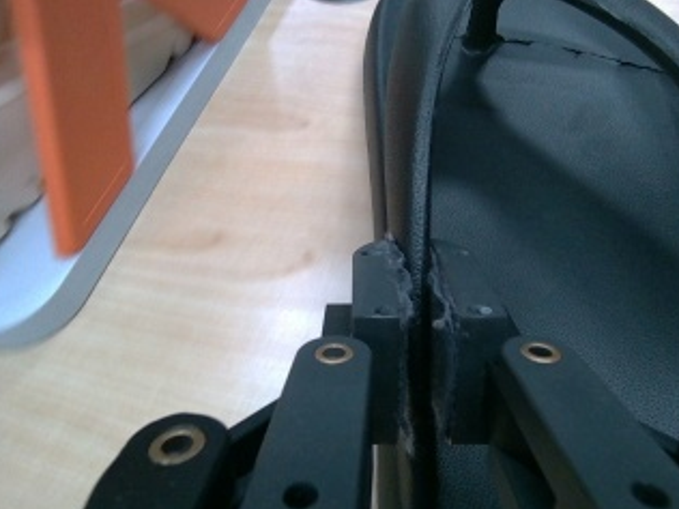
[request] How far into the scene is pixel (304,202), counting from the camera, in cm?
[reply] Around 16.8 centimetres.
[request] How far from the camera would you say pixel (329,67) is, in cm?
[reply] The depth is 20.5 centimetres.
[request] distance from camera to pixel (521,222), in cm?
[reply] 14.1 centimetres, roughly.
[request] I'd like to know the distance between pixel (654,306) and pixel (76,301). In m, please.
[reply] About 0.171 metres apart.
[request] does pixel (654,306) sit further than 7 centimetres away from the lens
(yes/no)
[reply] yes
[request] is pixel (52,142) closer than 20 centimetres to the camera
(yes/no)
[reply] yes
